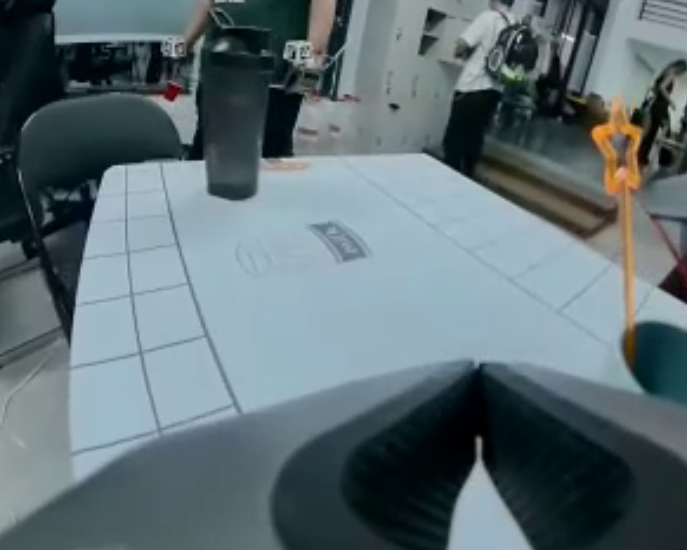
Query: How far into the scene is the spot at (421, 227), counting from the camera? A rough figure will do.
Result: It's roughly 0.47 m from the lens.
Query: Please tell me whether the spot at (522, 192) or the spot at (331, 279) is farther from the camera.
Result: Probably the spot at (522, 192).
Query: The spot at (357, 300) is how far from the spot at (331, 279)? A rough figure will do.
Result: Close to 0.04 m.
